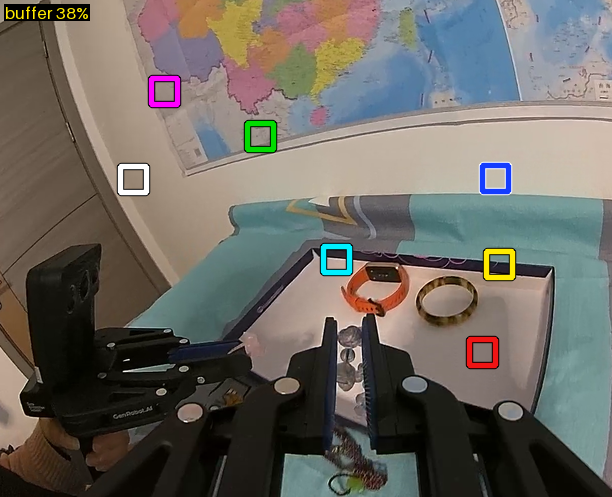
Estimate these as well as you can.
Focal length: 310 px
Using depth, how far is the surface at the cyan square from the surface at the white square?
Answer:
111cm
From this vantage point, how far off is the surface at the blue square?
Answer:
31cm
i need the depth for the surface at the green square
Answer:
53cm
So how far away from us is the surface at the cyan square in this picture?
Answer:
40cm
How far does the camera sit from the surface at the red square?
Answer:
22cm
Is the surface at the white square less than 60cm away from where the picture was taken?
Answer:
No
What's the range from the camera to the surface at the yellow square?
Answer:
25cm
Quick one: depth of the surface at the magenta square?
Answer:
64cm
